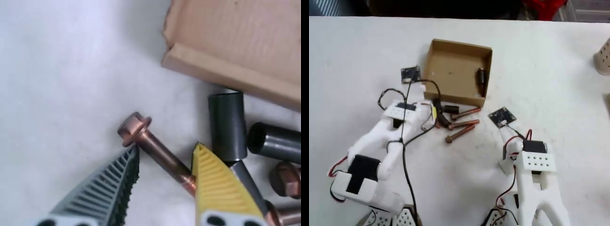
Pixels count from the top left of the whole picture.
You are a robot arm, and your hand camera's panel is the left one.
Prompt: Tell me how far it is between the copper bolt at <153, 147> and the spot at <150, 215>. [millimeters] Tell me briefly.
Response: The distance is about 59 mm.

Prompt: Report the depth value at the spot at <87, 71>. [millimeters] Tell me briefly.
Response: The camera is 122 mm from the spot at <87, 71>.

Prompt: Tell me how far into the scene the copper bolt at <153, 147> sits, measured from the camera. [millimeters] Tell me briefly.
Response: Its depth is about 134 mm.

